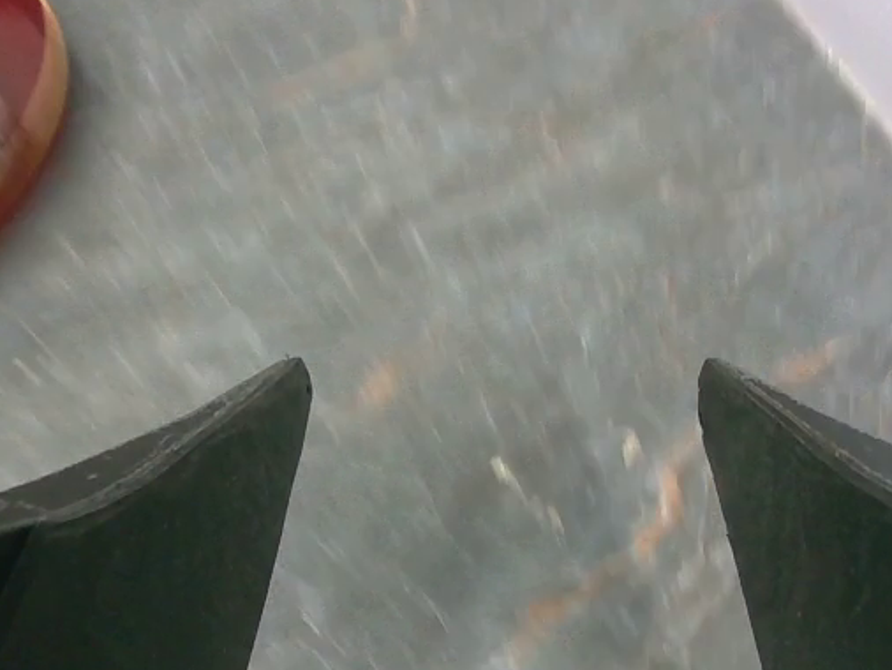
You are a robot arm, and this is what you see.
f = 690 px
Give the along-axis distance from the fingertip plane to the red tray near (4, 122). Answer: Still 16.9 centimeters.
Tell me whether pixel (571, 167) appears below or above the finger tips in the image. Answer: Pixel (571, 167) appears above the finger tips in the image.
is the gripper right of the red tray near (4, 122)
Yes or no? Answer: Yes.
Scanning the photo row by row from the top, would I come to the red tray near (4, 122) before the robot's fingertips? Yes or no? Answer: Yes.
